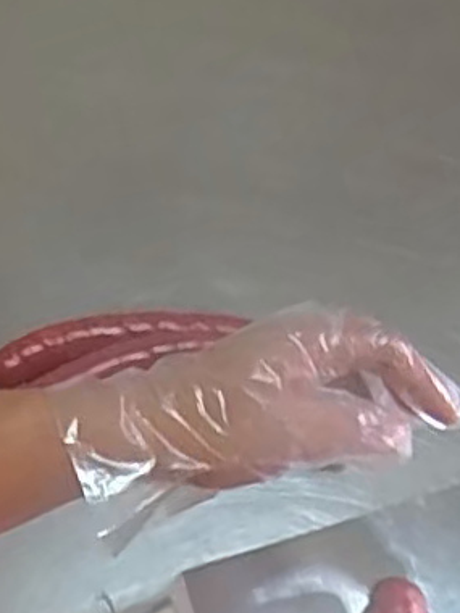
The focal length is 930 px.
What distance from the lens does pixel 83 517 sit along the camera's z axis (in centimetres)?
69.2

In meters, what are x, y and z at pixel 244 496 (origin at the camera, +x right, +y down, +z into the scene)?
(0.010, 0.143, 0.732)

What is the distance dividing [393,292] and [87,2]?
0.574 meters

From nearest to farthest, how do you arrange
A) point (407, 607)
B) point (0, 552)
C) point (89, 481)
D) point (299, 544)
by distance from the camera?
1. point (89, 481)
2. point (407, 607)
3. point (299, 544)
4. point (0, 552)

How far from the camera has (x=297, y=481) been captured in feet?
2.425

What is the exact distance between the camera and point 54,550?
0.681 m

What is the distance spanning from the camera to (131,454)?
442 millimetres

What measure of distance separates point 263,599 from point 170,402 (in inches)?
7.70

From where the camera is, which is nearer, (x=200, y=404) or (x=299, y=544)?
(x=200, y=404)

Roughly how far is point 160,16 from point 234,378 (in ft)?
2.643

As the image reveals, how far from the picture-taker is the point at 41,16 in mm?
1132

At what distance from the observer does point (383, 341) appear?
482mm

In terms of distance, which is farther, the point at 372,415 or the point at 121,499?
the point at 121,499

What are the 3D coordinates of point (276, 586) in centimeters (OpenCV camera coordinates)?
(2.8, 16.8, 58.7)

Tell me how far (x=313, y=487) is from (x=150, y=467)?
32.3 centimetres

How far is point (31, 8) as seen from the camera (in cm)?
113.9

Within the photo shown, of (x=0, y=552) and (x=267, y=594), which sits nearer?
(x=267, y=594)

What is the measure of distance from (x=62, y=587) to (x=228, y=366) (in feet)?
0.996

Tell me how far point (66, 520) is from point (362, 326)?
31.0 cm

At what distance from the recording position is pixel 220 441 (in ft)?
1.456

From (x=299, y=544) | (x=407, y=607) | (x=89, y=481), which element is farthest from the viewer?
(x=299, y=544)

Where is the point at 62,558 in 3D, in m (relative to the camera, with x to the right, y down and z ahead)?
(-0.120, 0.179, 0.683)

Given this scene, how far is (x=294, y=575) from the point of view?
23.23 inches
